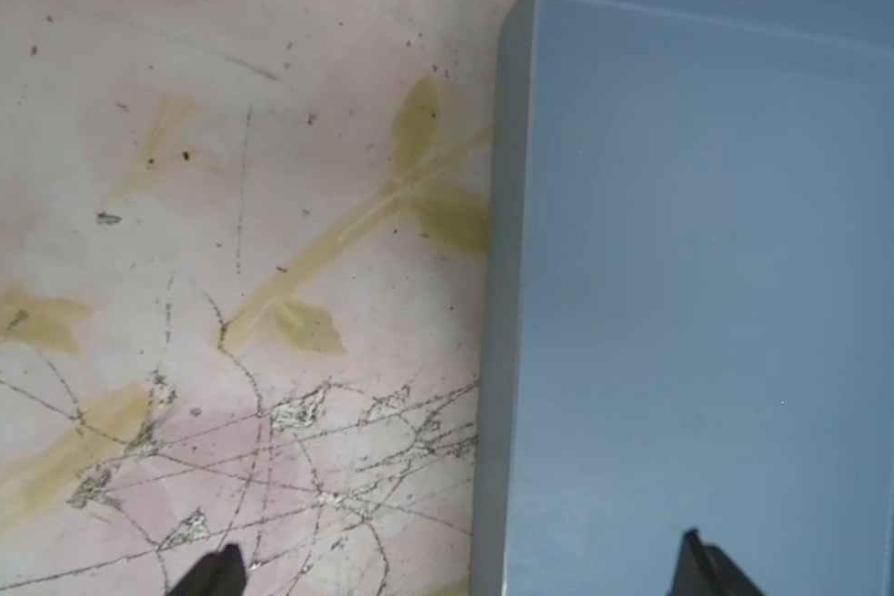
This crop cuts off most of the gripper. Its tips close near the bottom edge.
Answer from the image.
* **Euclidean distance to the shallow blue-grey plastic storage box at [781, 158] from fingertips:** 170 millimetres
